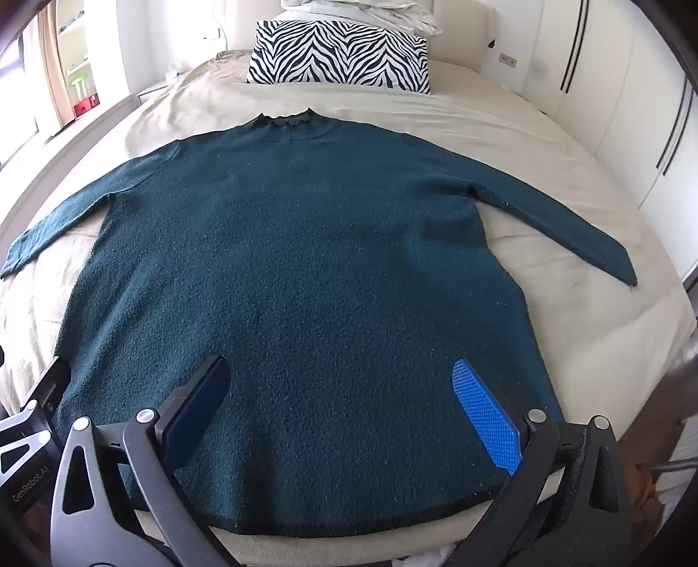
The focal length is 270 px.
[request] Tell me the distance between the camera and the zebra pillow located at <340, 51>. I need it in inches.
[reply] Relative to the camera, the zebra pillow located at <340, 51> sits at a depth of 25.1 inches.
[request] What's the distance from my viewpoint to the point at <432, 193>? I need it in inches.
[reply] Looking through the camera, the point at <432, 193> is about 13.4 inches away.
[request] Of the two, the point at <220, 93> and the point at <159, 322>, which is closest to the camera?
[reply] The point at <220, 93> and the point at <159, 322> differ in depth, and the closer of them is the point at <159, 322>.
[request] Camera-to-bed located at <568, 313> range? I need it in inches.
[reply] The image puts the bed located at <568, 313> at a depth of 9.9 inches.
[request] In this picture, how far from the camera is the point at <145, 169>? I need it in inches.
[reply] The point at <145, 169> sits 14.2 inches from the camera.
